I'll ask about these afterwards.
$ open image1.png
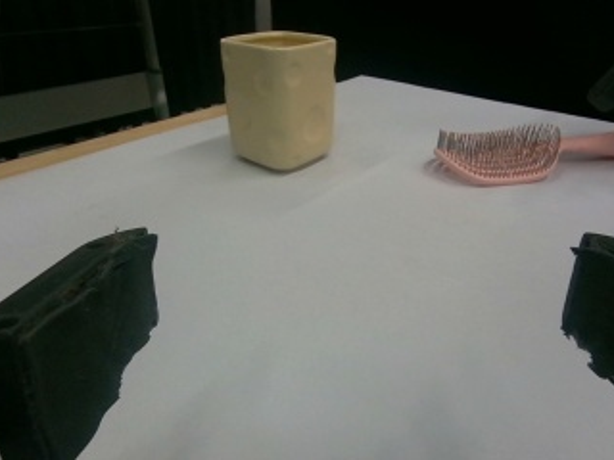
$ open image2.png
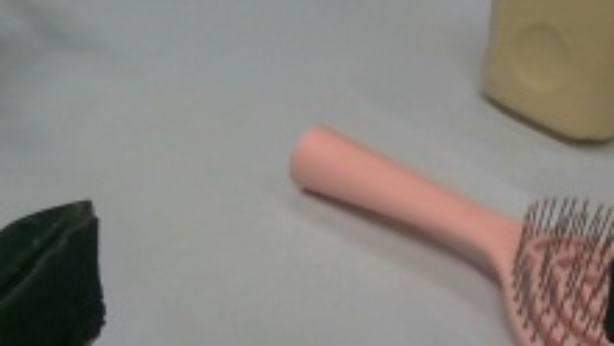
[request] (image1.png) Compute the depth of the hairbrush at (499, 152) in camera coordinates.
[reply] Approximately 15 inches.
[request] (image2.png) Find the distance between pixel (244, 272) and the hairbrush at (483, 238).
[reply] Roughly 4 inches.
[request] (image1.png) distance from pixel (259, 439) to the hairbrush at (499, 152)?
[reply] Roughly 13 inches.
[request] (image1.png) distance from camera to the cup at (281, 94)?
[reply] Roughly 14 inches from the viewpoint.
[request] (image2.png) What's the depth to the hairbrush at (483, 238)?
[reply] Maybe 9 inches.
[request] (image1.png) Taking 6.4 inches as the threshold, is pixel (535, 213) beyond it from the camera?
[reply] yes
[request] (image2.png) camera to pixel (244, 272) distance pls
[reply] I'd estimate 10 inches.
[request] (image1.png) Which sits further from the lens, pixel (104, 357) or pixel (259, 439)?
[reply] Pixel (259, 439).
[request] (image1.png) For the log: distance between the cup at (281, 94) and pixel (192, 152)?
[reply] I get 5 inches.
